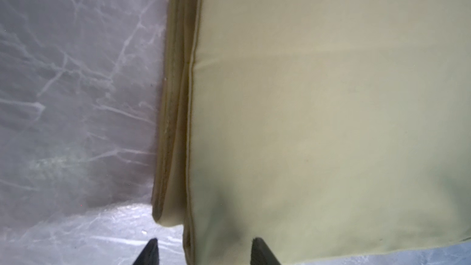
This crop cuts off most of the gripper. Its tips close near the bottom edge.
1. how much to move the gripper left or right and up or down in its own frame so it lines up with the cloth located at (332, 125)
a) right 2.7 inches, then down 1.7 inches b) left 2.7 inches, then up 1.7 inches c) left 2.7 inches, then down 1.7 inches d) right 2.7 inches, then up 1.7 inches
d
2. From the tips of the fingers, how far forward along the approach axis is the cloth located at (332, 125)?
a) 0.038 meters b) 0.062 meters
a
